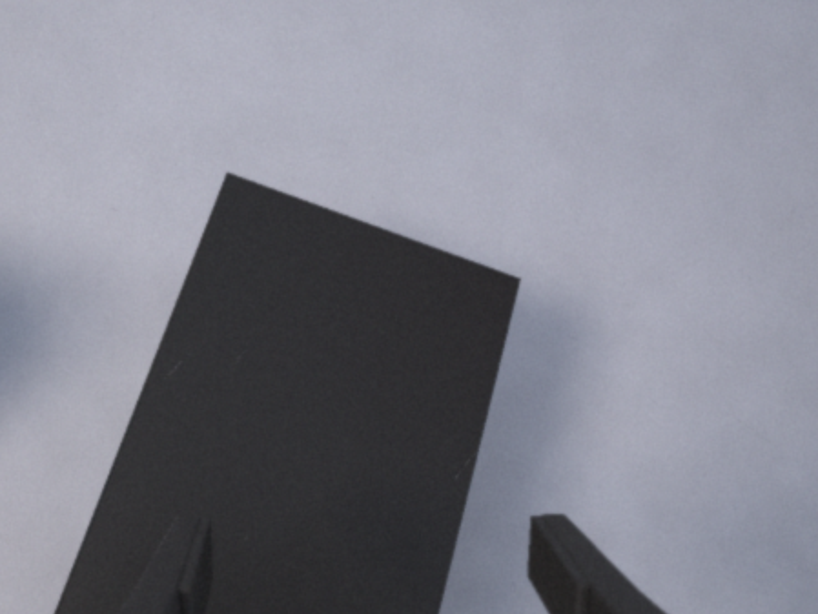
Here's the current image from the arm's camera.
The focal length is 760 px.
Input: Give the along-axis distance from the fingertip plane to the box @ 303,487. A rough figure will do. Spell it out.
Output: six centimetres
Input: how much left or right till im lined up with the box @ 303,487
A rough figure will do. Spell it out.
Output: one centimetre left
